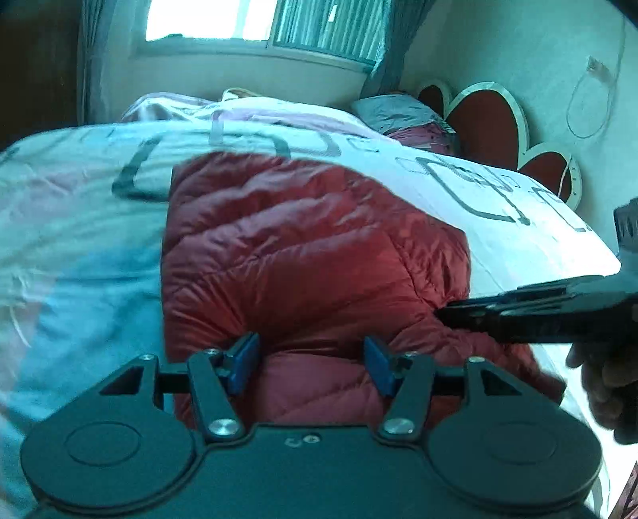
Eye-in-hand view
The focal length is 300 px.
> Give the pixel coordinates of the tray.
not in frame
> how far between pixel (289,181) and the red quilted jacket near (311,248)
Report lengths in metres.
0.090 m
> Locate a red scalloped headboard with one point.
(487,120)
